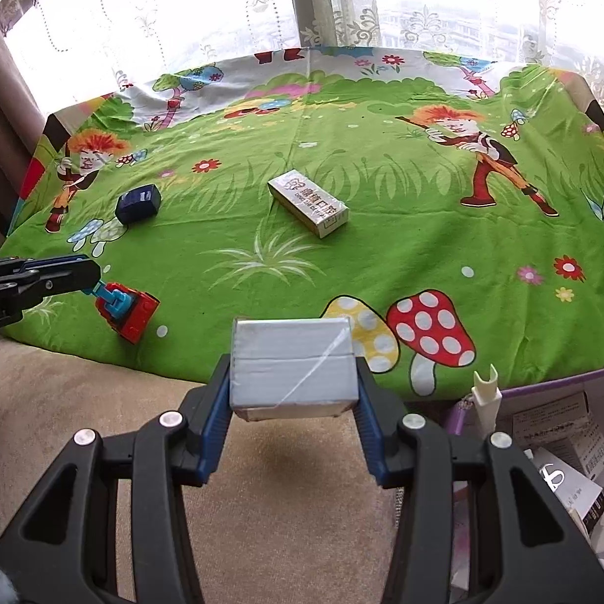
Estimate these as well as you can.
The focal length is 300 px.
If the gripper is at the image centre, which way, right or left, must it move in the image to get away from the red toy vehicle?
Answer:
Right
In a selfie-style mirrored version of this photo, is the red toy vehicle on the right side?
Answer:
Yes
